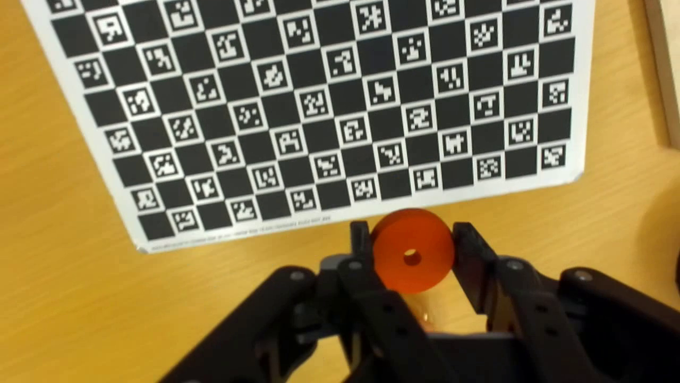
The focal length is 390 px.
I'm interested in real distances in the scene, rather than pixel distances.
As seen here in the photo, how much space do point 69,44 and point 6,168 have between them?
10.3 cm

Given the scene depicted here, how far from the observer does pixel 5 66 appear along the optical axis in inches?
9.19

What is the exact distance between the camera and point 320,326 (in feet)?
0.39

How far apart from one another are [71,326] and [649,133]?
0.42m

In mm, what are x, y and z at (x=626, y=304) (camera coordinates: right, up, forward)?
(77, -30, 105)

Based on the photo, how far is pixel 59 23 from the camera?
211mm

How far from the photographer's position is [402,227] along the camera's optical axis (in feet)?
0.52

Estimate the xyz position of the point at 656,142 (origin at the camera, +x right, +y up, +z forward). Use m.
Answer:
(0.201, 0.033, 0.248)

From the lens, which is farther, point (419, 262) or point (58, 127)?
point (58, 127)

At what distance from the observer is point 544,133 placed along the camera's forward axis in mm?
238

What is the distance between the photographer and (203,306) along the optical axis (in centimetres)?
29.0

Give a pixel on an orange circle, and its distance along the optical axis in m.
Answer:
[409,236], 0.159 m

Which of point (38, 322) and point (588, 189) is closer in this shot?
point (588, 189)

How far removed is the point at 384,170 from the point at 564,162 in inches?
4.48

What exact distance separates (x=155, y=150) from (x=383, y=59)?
147 mm

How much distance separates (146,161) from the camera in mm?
242

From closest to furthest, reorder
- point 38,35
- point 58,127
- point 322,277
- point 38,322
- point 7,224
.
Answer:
point 322,277 → point 38,35 → point 58,127 → point 7,224 → point 38,322

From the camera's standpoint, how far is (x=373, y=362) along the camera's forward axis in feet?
0.28
